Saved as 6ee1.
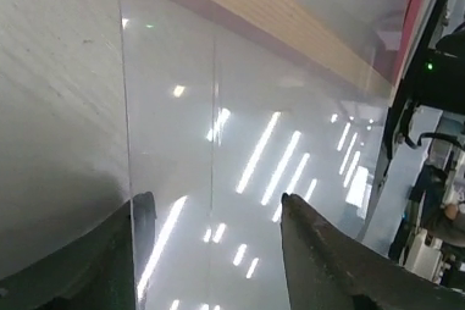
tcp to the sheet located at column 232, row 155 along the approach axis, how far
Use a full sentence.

Only counting the approach direction, the sheet located at column 232, row 155 is forward of the fingertip plane by 5 cm.

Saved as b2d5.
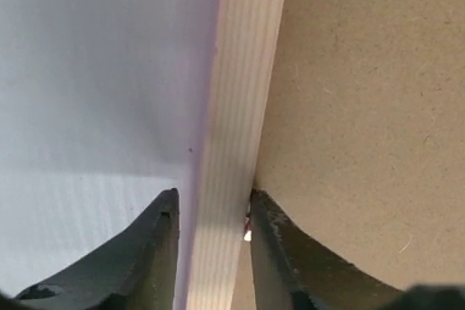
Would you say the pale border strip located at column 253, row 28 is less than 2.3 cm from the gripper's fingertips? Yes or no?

no

